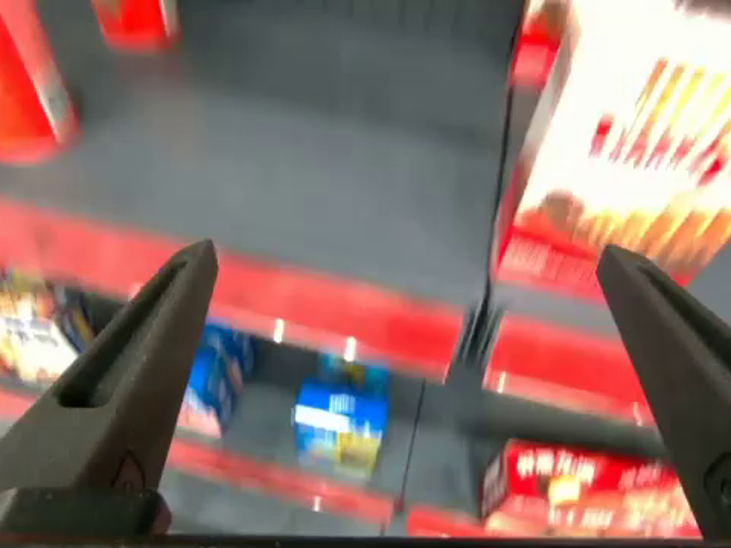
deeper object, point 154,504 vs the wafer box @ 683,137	The wafer box @ 683,137
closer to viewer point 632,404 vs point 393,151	Point 632,404
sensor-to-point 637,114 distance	18.5 cm
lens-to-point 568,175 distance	21.5 cm
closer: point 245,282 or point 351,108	Point 245,282
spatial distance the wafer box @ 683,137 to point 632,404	15.1 cm
